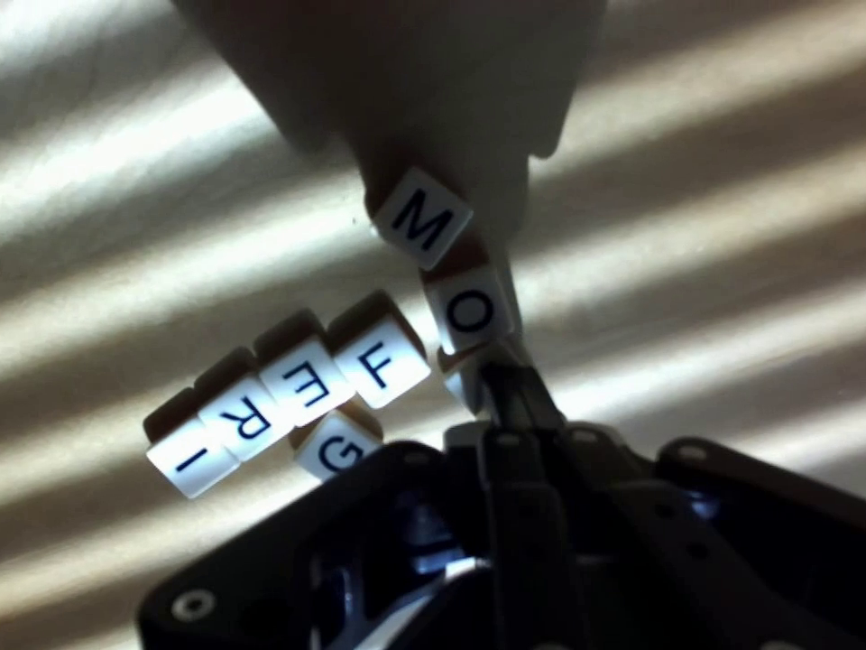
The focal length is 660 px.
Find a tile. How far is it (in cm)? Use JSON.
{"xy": [422, 218], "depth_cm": 15.4}
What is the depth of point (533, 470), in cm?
11.6
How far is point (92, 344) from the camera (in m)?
0.169
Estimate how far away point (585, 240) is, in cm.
16.2
